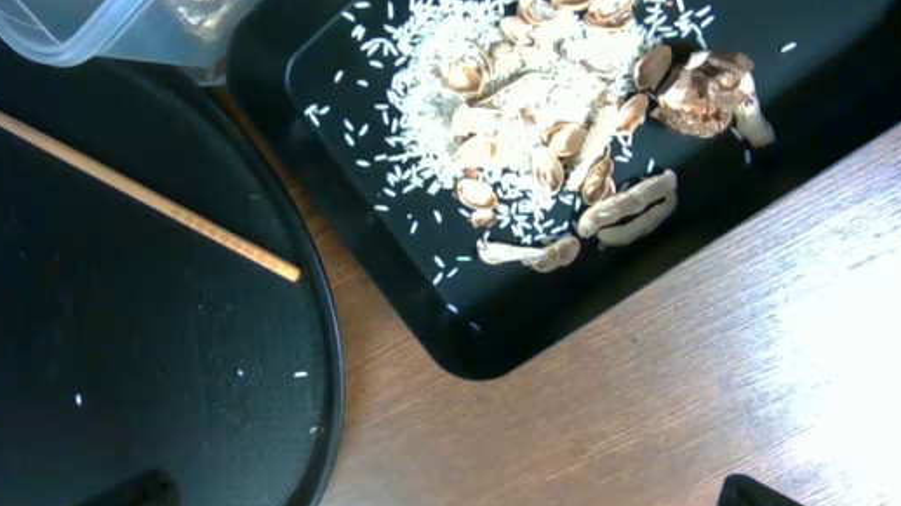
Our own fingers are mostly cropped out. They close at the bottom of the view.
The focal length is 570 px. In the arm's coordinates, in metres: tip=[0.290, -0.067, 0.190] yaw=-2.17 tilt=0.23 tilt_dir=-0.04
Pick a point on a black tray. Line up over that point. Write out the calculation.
Black tray: at (894, 37)
Going straight down, the gripper lands at: (493, 273)
Gap right in the image ≈ 0.165 m
Gap up in the image ≈ 0.107 m
Image right, in the arm's axes = (cos(yaw), sin(yaw)) = (cos(-2.17), sin(-2.17)) = (-0.564, -0.826)
Image up, in the arm's axes = (-sin(yaw), cos(yaw)) = (0.826, -0.564)
Move = gap right · image right + gap up · image up = 0.165 · (-0.564, -0.826) + 0.107 · (0.826, -0.564) = (-0.005, -0.197) m
Goal = tip + move = (0.290, -0.067) + (-0.005, -0.197) = (0.285, -0.264) m
Distance to move = √((-0.005)² + (-0.197)²) = 0.197 m
Lined up before the move (within 0.02 m)? 0.197 ≥ 0.02, so no
